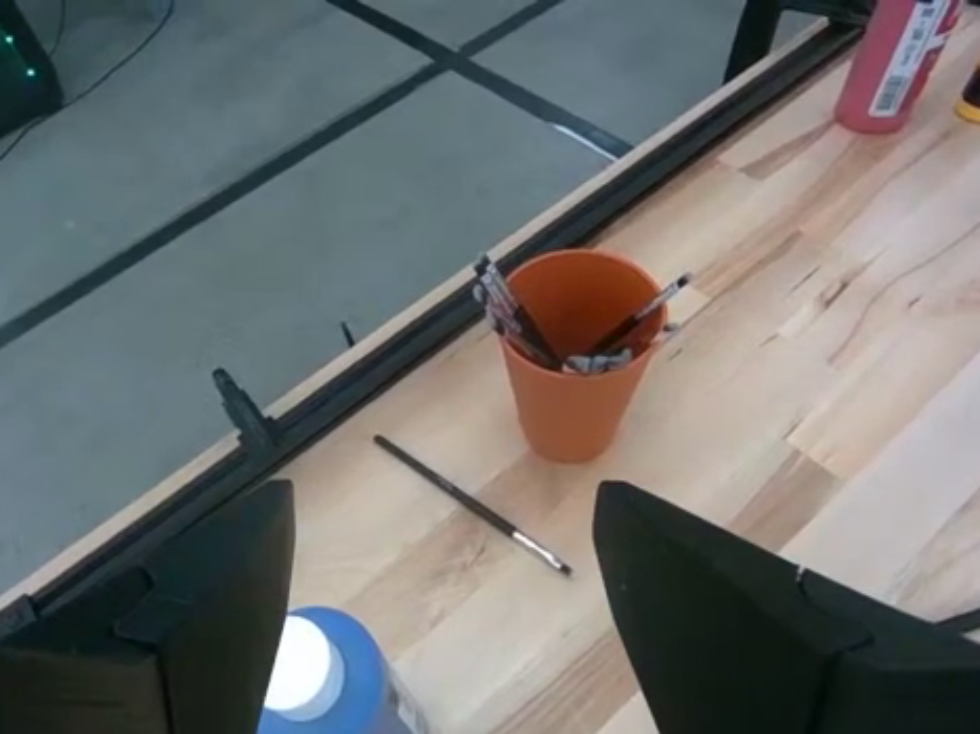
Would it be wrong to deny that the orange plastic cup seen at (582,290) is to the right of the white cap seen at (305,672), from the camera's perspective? yes
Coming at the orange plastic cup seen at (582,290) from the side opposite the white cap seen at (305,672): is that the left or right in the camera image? right
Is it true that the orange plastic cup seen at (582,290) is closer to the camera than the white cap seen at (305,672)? no
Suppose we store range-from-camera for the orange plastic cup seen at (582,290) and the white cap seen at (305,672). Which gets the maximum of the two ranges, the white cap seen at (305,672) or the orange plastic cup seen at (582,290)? the orange plastic cup
